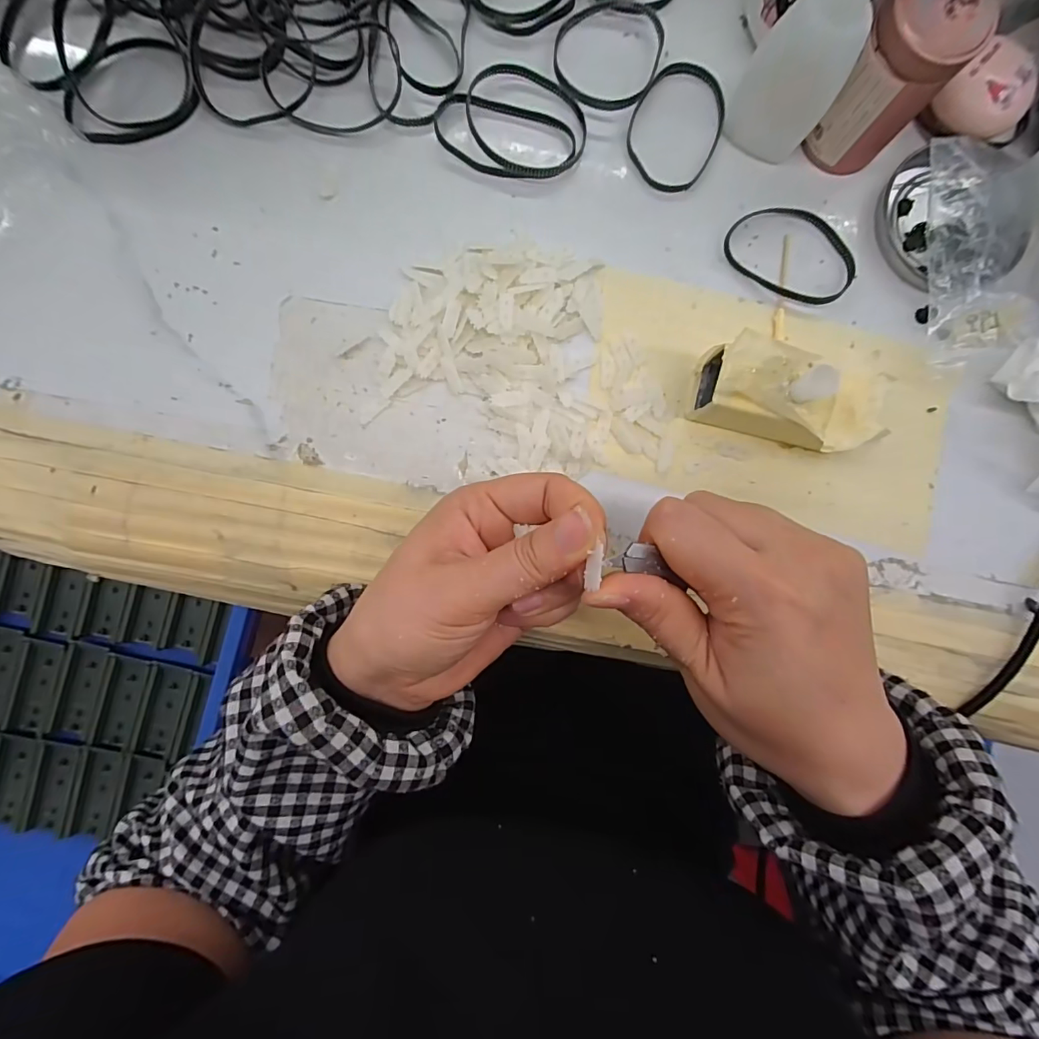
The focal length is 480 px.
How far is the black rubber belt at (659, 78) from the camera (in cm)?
25.7
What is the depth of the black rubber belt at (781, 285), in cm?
25.8
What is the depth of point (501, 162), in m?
0.25
